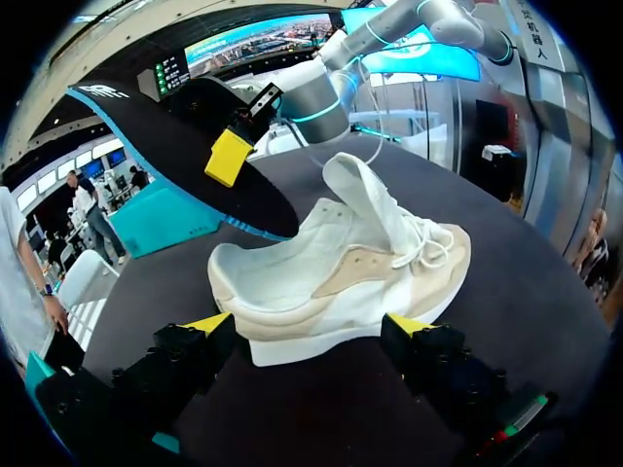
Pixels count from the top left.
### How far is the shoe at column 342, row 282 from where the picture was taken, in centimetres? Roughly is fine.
It's about 14 cm away.

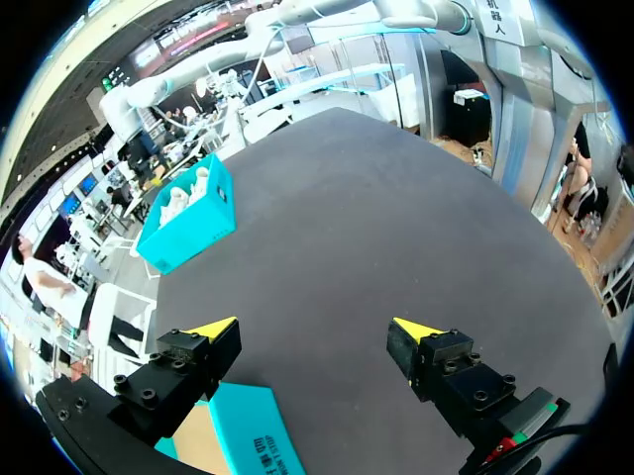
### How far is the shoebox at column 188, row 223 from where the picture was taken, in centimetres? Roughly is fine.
It's about 47 cm away.

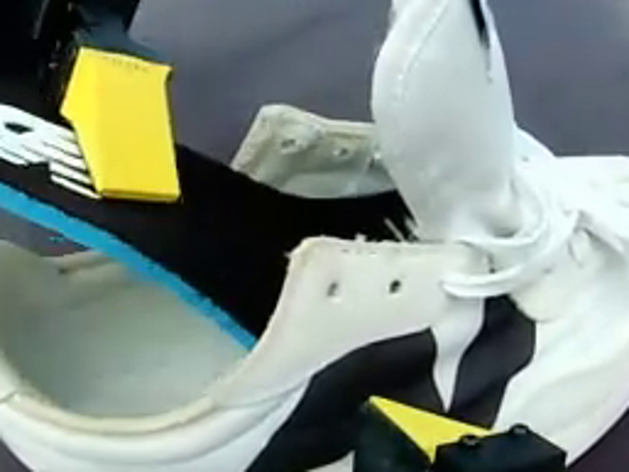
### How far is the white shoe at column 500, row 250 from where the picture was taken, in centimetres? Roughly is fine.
It's about 13 cm away.

